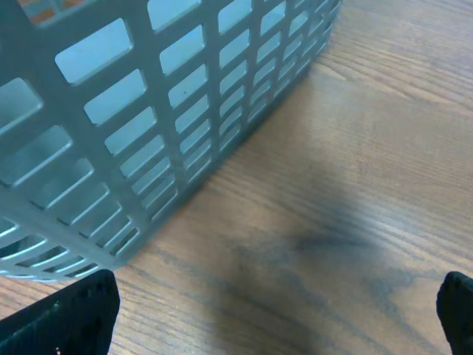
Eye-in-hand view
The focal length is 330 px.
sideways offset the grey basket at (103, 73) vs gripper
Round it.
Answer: 6 cm left.
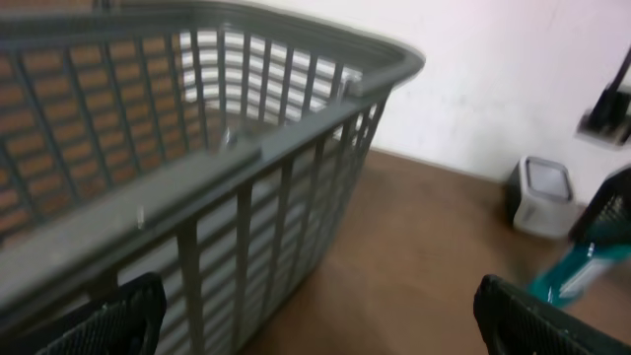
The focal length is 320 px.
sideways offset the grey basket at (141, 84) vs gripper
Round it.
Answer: 20 cm left.
